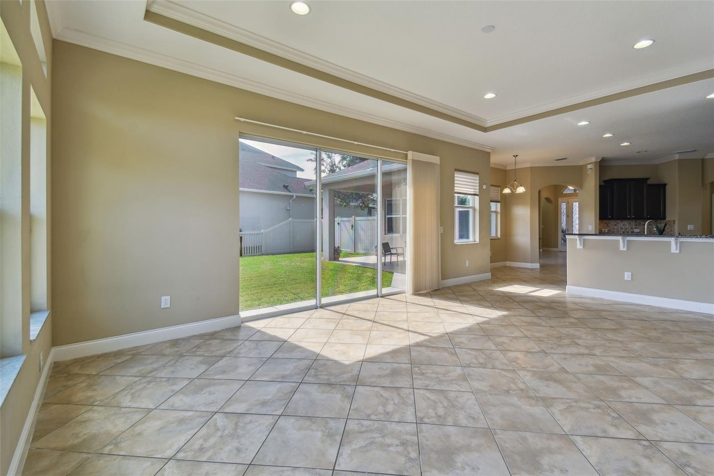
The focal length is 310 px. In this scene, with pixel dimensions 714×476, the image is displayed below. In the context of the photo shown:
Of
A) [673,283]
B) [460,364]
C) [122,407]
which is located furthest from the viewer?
[673,283]

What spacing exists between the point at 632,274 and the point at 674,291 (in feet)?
1.66

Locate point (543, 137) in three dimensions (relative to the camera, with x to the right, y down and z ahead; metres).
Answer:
(3.50, -1.88, 5.82)

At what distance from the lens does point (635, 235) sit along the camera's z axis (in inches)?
189

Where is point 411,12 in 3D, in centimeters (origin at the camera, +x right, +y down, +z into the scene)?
(46, -193, 265)

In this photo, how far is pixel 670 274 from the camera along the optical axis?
14.6ft

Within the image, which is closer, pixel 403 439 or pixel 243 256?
pixel 403 439

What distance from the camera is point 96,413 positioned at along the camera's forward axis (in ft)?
6.44

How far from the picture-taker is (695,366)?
8.48 feet

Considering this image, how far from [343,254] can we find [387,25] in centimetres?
296

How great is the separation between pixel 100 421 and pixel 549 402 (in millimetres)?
2852

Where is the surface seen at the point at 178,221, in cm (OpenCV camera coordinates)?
(-185, -17, 321)

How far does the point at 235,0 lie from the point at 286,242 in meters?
2.56

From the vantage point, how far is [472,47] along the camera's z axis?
3168 mm

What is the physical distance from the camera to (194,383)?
7.67 ft

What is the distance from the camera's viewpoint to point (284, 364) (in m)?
2.67

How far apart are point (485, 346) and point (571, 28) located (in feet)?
10.1

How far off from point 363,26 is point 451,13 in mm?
770

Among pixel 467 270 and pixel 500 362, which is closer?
pixel 500 362

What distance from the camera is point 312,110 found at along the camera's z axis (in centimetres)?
416

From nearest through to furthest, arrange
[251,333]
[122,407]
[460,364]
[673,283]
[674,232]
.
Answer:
[122,407] → [460,364] → [251,333] → [673,283] → [674,232]

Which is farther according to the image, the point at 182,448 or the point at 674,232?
the point at 674,232

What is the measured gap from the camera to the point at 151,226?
3068mm
